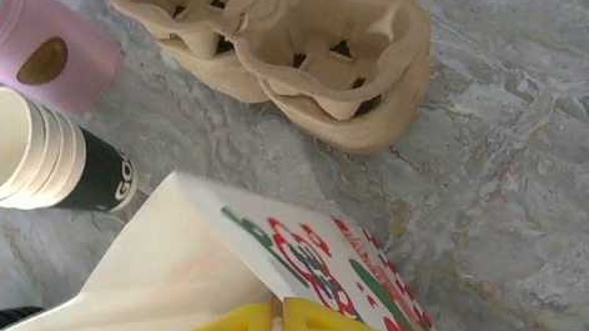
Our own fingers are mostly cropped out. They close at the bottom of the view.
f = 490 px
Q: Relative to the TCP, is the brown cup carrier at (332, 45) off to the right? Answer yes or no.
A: yes
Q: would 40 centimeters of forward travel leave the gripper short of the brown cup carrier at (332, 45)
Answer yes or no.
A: no
